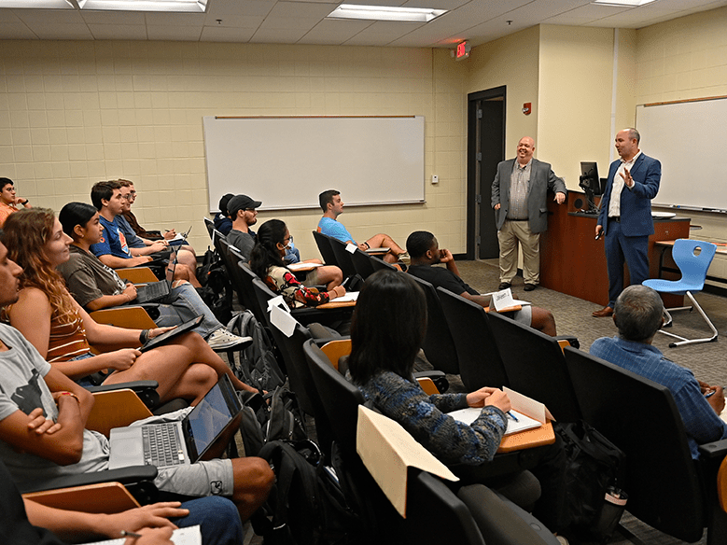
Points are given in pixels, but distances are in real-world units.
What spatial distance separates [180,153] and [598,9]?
4.95 m

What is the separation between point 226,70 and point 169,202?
5.81 feet

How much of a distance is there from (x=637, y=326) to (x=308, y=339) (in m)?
1.13

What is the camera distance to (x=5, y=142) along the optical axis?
21.8ft

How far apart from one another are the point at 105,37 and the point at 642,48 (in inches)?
243

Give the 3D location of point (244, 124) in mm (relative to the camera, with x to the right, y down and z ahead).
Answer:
(-1498, -1854, 7313)

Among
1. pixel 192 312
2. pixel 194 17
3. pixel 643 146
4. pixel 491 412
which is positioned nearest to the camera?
pixel 491 412

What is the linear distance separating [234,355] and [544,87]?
471 centimetres

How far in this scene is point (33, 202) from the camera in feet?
22.5

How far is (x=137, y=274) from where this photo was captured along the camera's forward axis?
174 inches

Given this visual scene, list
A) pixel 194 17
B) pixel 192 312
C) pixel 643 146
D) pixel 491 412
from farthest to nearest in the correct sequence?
1. pixel 643 146
2. pixel 194 17
3. pixel 192 312
4. pixel 491 412

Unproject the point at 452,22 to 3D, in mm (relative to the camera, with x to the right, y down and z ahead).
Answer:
(972, -2738, 6425)

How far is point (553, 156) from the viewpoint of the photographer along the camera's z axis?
6.87 metres

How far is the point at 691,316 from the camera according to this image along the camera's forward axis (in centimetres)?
514

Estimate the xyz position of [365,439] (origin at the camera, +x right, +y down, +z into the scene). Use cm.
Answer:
(0, 33, 118)

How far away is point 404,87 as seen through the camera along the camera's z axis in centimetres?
787

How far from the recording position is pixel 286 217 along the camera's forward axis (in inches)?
302

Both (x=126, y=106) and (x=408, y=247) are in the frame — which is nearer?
(x=408, y=247)

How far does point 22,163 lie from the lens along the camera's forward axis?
6.73 meters

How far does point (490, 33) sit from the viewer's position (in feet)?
22.9

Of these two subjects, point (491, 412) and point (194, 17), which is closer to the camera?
point (491, 412)

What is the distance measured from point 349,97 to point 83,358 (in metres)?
6.07

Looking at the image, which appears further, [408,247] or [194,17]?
[194,17]
